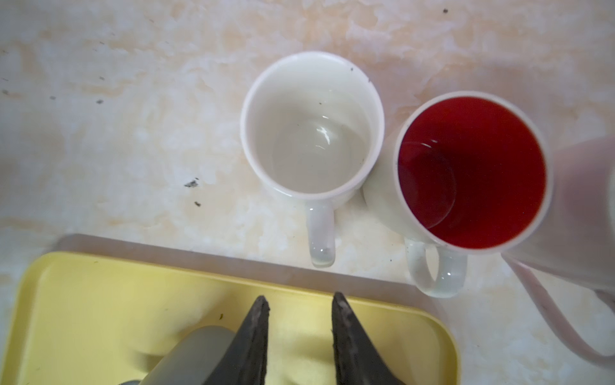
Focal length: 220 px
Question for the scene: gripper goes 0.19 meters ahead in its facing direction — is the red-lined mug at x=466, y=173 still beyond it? no
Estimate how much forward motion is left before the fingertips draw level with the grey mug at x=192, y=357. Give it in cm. ~2 centimeters
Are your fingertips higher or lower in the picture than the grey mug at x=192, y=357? higher
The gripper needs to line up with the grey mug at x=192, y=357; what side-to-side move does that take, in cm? left: 8 centimeters
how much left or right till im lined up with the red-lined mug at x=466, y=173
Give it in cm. right: 13 centimeters
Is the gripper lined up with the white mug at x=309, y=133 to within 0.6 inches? no
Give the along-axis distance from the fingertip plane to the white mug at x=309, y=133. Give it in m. ~0.14 meters
